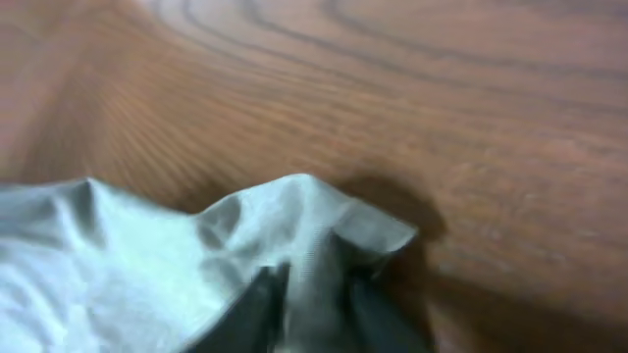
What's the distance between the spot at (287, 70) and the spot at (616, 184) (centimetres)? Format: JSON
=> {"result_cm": 14.1}
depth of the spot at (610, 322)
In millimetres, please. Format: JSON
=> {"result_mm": 68}
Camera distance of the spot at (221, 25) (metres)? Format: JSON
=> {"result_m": 0.241}
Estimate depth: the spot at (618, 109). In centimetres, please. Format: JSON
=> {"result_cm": 8.4}
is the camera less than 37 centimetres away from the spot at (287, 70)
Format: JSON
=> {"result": true}
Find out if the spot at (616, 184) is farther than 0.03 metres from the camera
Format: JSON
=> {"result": true}
